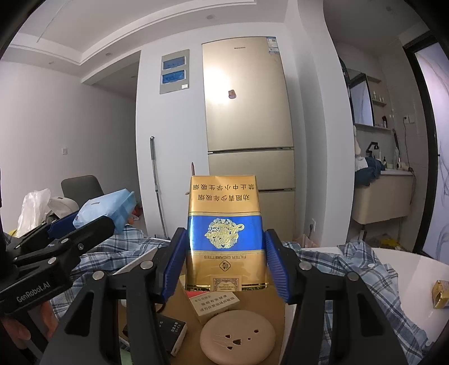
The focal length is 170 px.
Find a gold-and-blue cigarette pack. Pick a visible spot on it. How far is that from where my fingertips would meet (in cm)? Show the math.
Where the fingertips would meet: pixel (225, 235), depth ≈ 12.9 cm
Gold-and-blue cigarette pack: pixel (226, 257), depth ≈ 10.4 cm
Ahead = object depth - fingertip depth = 10.4 - 12.9 = -2.5 cm
Right of the fingertips ≈ 0.1 cm
Down from the fingertips ≈ 0.9 cm
Straight-line distance = √(ahead² + right² + down²) = √((-2.5)² + 0.1² + 0.9²) = 2.7 cm
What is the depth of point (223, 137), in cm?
101.0
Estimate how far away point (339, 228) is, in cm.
106.0
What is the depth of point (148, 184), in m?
1.72
